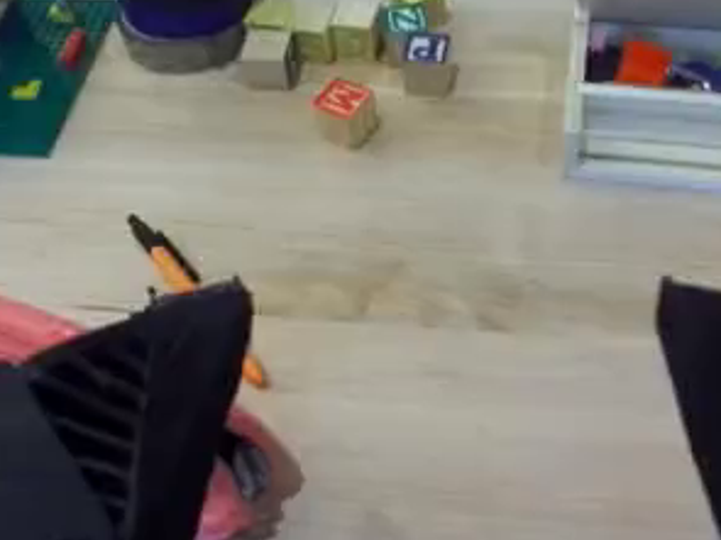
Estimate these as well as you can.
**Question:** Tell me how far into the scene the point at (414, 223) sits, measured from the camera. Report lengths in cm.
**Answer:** 54.1cm

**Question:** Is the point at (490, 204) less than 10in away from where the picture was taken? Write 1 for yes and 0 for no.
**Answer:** 0

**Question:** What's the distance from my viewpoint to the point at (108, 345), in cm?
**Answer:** 15.8cm

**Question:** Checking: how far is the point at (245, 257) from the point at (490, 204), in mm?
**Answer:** 151mm

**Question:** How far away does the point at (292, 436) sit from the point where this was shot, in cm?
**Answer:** 47.2cm

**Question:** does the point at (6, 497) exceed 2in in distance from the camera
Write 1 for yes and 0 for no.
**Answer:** 1

